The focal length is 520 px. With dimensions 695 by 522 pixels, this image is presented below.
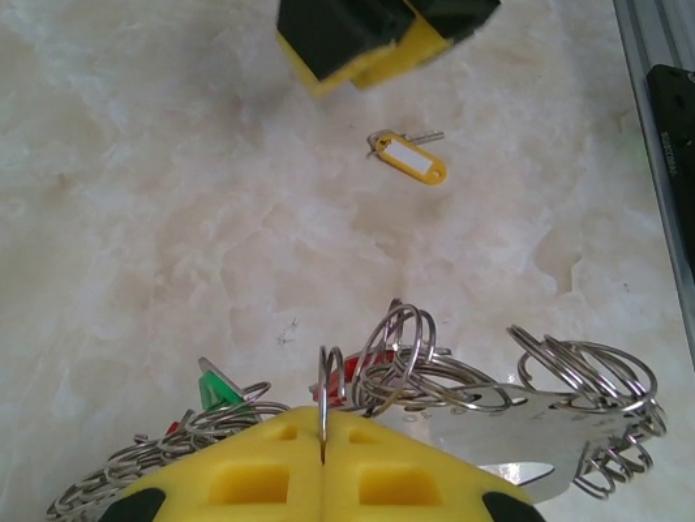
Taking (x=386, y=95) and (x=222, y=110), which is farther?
(x=386, y=95)

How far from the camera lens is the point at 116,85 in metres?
0.322

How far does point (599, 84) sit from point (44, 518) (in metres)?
0.451

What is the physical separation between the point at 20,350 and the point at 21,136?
137mm

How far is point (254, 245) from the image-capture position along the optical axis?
0.277 metres

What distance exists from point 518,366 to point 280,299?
0.391ft

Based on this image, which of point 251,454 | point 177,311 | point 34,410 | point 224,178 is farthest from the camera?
point 224,178

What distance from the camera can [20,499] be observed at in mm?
197

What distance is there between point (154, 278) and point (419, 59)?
0.592 ft

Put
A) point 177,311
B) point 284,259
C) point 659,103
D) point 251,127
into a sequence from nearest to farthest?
point 177,311, point 284,259, point 251,127, point 659,103

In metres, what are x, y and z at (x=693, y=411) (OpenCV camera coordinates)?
(0.176, 0.077, 0.270)

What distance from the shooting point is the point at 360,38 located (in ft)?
0.699

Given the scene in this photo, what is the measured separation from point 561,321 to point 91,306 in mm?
244

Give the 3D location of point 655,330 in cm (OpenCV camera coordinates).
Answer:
(17.1, 3.9, 29.3)

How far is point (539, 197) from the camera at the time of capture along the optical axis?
1.088 feet

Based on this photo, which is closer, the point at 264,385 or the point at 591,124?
the point at 264,385

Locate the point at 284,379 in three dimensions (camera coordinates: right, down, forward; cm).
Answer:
(-3.0, 5.5, 24.2)

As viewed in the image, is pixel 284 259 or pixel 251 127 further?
pixel 251 127

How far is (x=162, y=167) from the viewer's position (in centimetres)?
29.4

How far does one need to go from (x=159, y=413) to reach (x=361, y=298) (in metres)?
0.113

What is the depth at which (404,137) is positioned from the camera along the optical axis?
1.116 feet

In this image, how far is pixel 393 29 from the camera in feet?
0.701

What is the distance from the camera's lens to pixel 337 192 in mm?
306
